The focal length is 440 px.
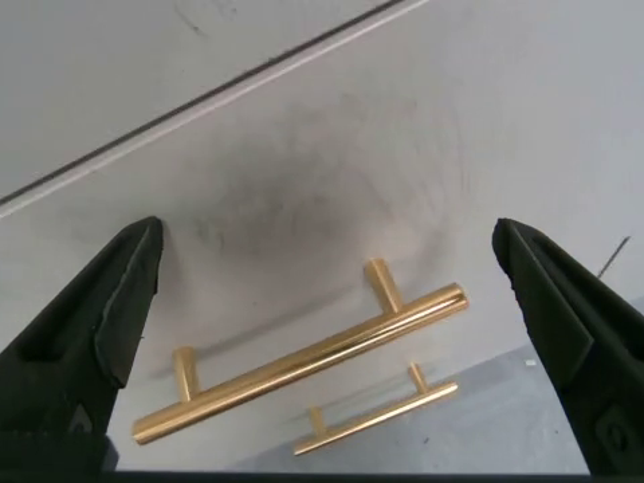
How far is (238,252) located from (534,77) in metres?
0.11

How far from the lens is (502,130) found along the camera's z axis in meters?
0.15

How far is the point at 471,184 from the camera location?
172 millimetres

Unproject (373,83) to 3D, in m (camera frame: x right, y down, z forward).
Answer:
(0.014, -0.045, 0.125)

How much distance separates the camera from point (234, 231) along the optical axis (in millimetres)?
151

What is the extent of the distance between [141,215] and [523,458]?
58.6 centimetres

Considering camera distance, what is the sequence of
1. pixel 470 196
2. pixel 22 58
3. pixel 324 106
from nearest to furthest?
pixel 22 58 < pixel 324 106 < pixel 470 196

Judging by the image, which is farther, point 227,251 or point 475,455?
point 475,455

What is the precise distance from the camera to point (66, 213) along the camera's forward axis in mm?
124

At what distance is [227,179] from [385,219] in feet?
0.22

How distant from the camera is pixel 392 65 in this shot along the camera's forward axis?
0.12 metres

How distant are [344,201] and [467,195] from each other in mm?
53

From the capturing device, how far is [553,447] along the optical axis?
548 mm

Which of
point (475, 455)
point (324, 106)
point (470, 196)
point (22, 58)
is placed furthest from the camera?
point (475, 455)

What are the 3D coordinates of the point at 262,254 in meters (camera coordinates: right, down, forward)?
(-0.023, 0.005, 0.164)

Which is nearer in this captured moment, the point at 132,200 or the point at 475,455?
the point at 132,200

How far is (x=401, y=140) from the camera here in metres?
0.14

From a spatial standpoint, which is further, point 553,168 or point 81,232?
point 553,168

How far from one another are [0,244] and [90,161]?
41mm

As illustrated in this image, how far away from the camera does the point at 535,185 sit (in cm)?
18.6

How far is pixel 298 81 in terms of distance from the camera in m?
0.12

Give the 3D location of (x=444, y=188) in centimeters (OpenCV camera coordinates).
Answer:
(4.6, -2.0, 16.9)

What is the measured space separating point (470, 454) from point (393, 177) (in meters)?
0.53
